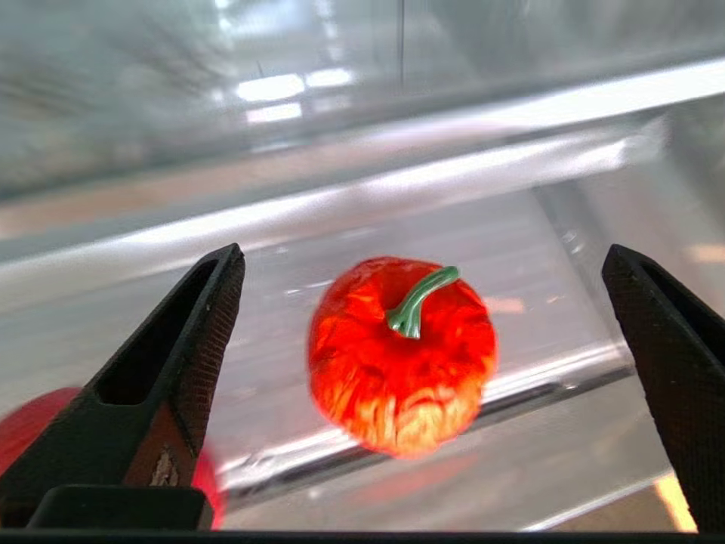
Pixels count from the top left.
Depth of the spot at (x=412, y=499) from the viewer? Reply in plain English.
Around 10.0 in.
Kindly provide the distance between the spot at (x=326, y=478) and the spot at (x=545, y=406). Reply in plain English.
Estimated: 5.1 in.
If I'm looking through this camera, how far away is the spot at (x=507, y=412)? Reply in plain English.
10.8 in, roughly.
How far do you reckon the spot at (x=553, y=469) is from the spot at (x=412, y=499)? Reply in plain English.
The distance is about 3.2 in.
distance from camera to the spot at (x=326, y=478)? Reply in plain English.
10.1 in, roughly.
